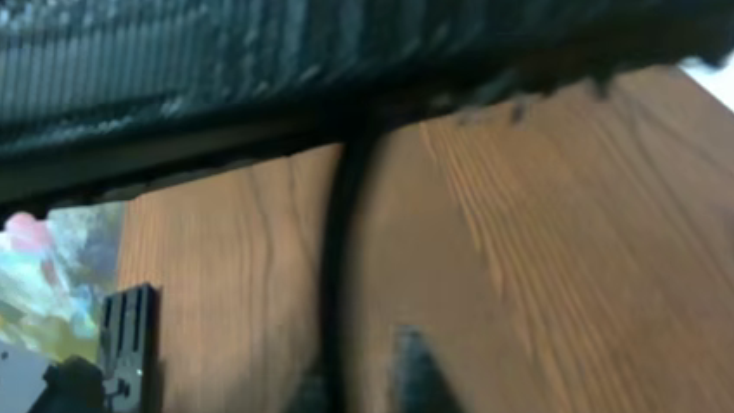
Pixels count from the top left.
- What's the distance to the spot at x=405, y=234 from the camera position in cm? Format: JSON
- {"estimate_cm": 67.3}
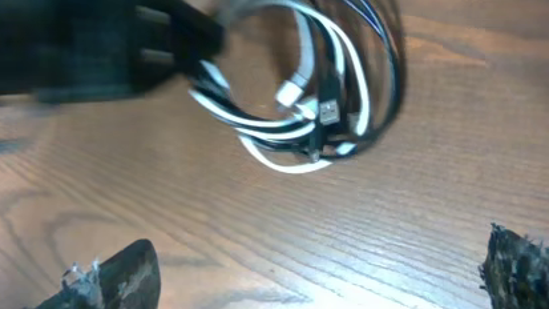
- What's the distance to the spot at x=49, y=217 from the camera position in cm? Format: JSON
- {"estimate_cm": 46.2}
